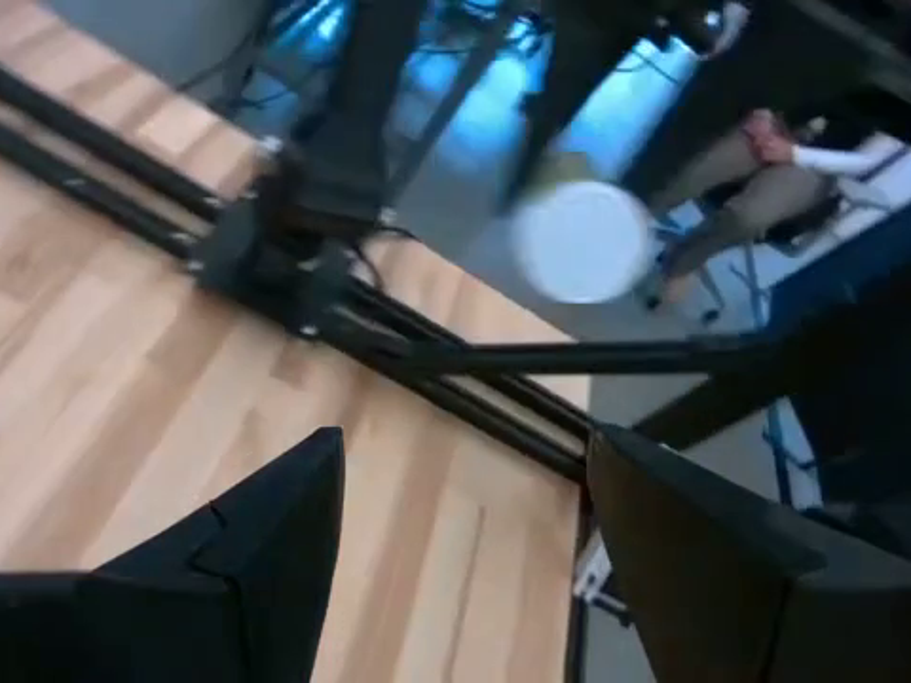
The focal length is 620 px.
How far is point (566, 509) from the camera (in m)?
0.584
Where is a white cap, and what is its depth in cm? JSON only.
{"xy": [583, 241], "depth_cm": 13.0}
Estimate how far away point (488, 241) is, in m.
2.152
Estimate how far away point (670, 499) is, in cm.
7.8
